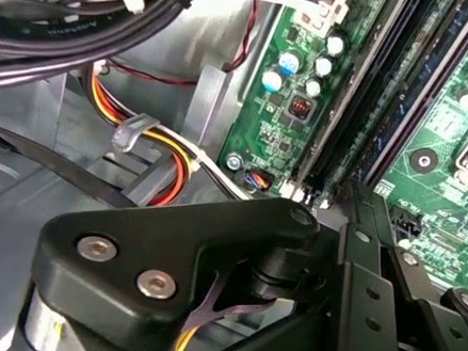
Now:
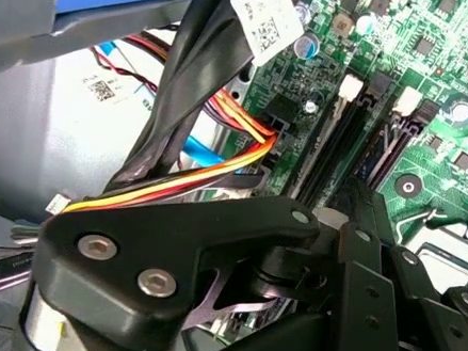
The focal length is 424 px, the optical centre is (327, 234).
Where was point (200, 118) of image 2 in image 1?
out of view
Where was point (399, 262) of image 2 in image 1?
on the gripper
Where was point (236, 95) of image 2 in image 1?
out of view
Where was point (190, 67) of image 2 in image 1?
out of view
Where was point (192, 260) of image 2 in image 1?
on the gripper
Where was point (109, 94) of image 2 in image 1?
out of view
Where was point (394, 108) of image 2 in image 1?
out of view
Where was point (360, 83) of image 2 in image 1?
out of view
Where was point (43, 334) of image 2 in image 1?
on the gripper
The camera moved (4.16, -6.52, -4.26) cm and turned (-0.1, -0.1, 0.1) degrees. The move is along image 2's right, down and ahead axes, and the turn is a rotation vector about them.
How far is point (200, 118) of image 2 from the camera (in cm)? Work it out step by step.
In image 1: out of view, so can't triangulate
Depth by eye ≈ 18.7 cm
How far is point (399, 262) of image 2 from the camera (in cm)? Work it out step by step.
In image 1: it moves with the camera, so can't triangulate
Depth by eye ≈ 12.7 cm
